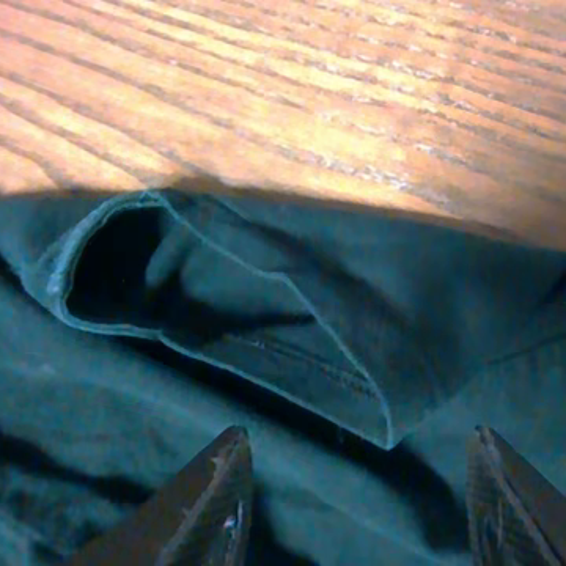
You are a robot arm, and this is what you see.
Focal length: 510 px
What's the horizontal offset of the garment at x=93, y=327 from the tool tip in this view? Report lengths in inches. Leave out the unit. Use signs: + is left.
+3.2
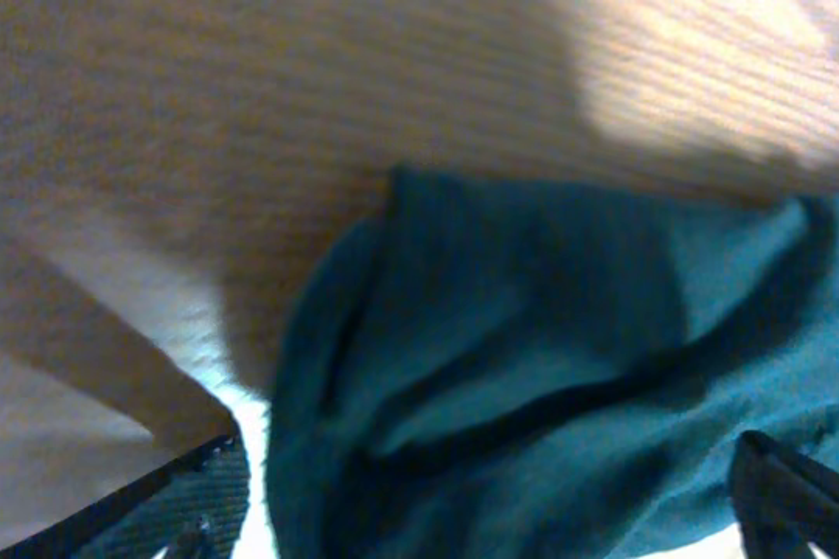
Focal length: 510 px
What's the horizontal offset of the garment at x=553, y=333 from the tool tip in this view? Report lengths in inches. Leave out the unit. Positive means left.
-0.7
